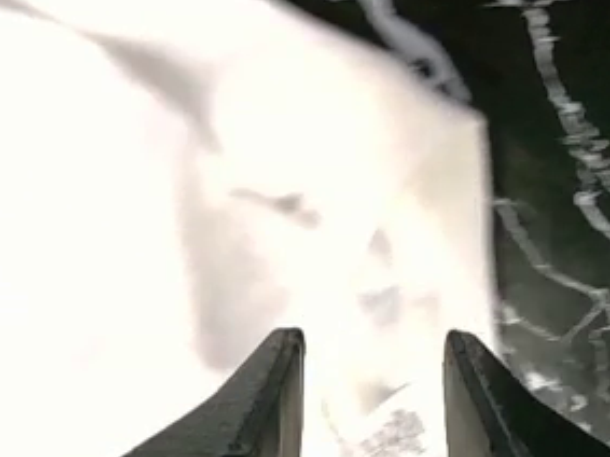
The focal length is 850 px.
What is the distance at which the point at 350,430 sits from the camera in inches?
10.92

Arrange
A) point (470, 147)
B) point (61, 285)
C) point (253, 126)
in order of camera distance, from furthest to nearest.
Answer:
point (61, 285), point (253, 126), point (470, 147)

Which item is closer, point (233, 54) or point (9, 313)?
point (233, 54)

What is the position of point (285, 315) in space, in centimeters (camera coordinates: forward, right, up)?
(26.8, -0.6, -2.8)

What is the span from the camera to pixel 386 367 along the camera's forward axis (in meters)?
0.263

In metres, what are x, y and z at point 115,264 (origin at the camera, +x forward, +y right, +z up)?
(0.279, -0.061, -0.012)

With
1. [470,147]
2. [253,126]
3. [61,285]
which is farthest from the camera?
[61,285]

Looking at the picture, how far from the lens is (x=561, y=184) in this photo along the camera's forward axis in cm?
22.8

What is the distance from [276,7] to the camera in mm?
237

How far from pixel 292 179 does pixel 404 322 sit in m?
0.055

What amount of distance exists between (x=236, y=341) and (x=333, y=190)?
0.064 m

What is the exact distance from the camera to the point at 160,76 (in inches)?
9.91

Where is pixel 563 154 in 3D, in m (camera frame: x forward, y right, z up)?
(0.225, 0.071, 0.020)

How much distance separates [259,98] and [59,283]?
0.323ft

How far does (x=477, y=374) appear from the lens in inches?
4.71

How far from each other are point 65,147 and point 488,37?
0.427ft

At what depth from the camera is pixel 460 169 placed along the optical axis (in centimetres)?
23.1

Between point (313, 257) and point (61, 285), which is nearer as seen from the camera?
point (313, 257)

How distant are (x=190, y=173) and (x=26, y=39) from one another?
0.060 m

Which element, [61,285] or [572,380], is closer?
[572,380]

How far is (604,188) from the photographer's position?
0.224 metres

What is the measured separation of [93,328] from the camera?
29.4cm

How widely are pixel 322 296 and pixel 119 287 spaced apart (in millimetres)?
69
